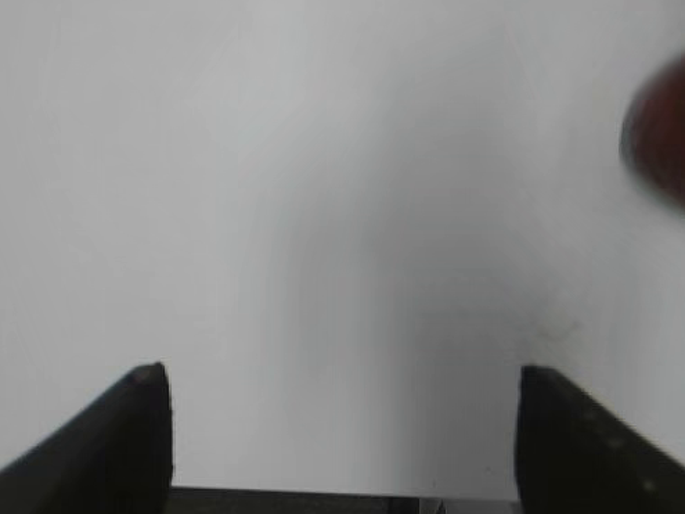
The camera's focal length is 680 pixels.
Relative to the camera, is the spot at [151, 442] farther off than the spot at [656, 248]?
no
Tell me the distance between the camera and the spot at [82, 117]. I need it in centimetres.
28.8 cm
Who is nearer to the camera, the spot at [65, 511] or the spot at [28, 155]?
the spot at [65, 511]
